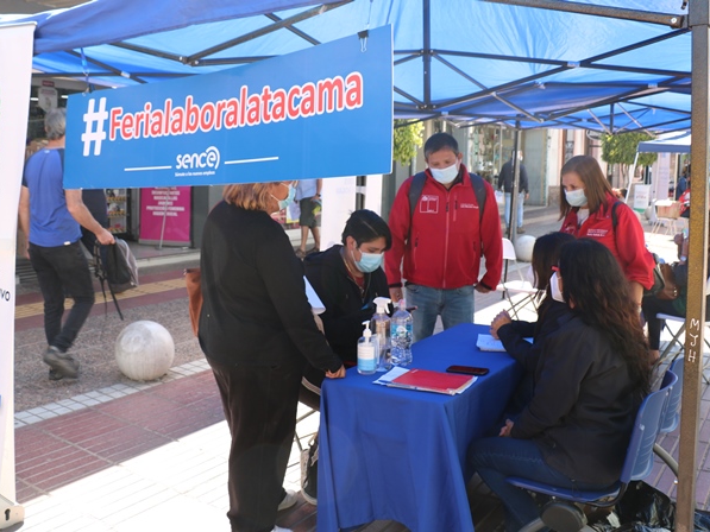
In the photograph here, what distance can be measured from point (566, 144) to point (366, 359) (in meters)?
29.3

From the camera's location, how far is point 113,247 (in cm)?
609

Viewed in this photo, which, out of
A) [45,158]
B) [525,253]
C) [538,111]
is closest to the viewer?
[45,158]

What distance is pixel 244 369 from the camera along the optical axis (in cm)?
312

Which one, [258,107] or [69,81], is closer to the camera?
[258,107]

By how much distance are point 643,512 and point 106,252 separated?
174 inches

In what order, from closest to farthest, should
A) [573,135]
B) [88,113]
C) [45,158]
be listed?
[88,113]
[45,158]
[573,135]

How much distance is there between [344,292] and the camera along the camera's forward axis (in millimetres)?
3758

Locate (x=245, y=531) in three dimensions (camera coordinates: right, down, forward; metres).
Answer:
(-0.48, 1.17, 3.28)

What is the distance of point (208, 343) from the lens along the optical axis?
324cm

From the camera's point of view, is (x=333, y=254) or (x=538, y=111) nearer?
(x=333, y=254)

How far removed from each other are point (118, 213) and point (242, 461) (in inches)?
397

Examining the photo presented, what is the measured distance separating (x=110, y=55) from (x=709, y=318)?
5.06 meters

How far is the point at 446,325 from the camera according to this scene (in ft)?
16.4

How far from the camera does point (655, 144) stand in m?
13.7

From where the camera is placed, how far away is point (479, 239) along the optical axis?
16.0ft

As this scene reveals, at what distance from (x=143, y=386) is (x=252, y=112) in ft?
11.7

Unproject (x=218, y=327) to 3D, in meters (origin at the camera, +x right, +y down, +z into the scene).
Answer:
(-0.58, 0.26, 3.15)

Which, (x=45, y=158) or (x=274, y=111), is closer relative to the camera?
(x=274, y=111)

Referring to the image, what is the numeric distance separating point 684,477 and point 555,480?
49 centimetres

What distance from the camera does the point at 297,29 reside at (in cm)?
470

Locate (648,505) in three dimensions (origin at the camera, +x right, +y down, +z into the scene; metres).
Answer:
(1.34, 1.09, 3.46)

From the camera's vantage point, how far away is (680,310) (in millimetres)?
6197
